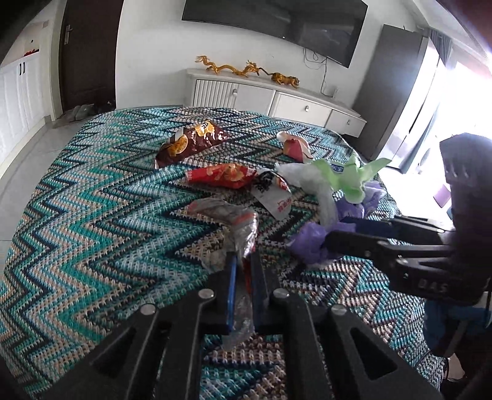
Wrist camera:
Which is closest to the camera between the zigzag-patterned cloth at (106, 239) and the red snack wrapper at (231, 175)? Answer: the zigzag-patterned cloth
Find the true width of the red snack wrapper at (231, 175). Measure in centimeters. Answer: 2.1 cm
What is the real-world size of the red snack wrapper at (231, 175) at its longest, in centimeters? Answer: 5.8 cm
